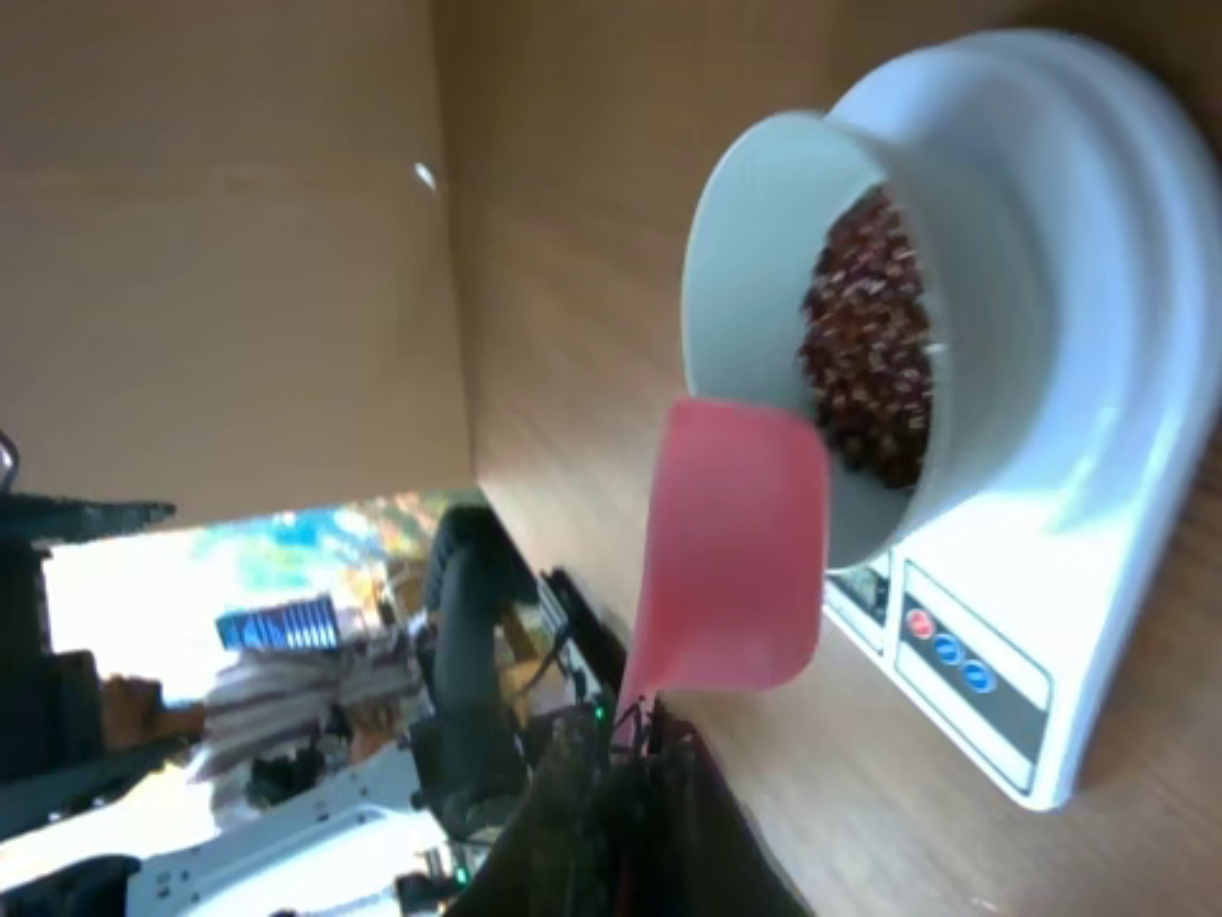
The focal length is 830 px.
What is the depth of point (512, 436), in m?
0.874
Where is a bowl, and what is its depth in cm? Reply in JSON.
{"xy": [790, 177], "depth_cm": 23.8}
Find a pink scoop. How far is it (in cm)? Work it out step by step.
Location: (729, 622)
Edges: (716, 687), (758, 408)
Size in the image = √((758 − 716)² + (687 − 408)²) = 282 px
Actual size ≈ 4.1 cm
Depth = focal length × actual size / size in the image = 830 × 4.1 / 282 = 12.1 cm
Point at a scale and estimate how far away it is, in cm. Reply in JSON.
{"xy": [989, 612], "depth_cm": 25.8}
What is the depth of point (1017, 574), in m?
0.242
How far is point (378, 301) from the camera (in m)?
0.974
